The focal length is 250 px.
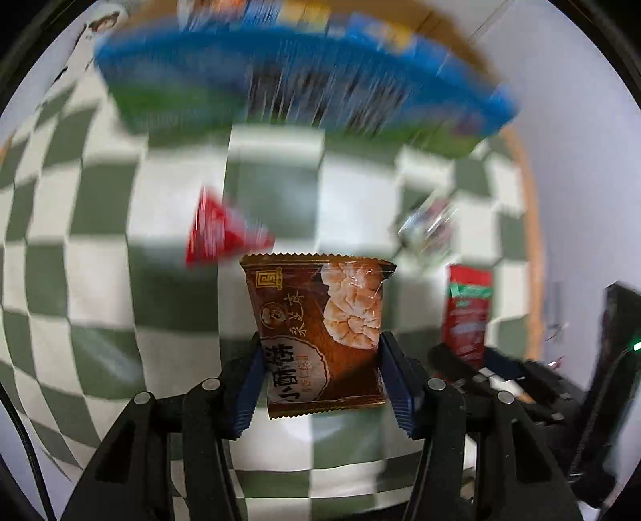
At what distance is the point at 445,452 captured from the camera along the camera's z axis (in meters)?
0.042

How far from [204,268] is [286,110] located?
0.142 m

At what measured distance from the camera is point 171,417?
57 mm

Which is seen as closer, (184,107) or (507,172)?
(184,107)

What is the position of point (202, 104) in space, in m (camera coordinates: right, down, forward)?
(-0.085, -0.116, 0.128)

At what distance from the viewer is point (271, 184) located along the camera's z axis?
0.657ft

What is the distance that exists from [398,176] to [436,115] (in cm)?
8.6

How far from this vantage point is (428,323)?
244 mm

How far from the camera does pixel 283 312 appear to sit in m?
0.096

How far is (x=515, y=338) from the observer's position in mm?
283

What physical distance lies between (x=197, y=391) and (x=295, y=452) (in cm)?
20.8

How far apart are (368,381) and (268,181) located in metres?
0.174

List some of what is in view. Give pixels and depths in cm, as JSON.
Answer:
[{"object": "green-and-white checked cloth", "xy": [180, 280], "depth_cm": 18.4}, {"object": "blurred blue-and-green printed carton", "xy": [304, 96], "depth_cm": 13.6}]

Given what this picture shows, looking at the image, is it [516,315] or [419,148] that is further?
[516,315]

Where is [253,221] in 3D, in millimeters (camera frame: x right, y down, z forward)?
(-59, -41, 199)

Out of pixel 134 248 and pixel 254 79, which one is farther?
pixel 134 248

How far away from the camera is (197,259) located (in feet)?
0.614

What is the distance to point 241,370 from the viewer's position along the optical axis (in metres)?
0.081
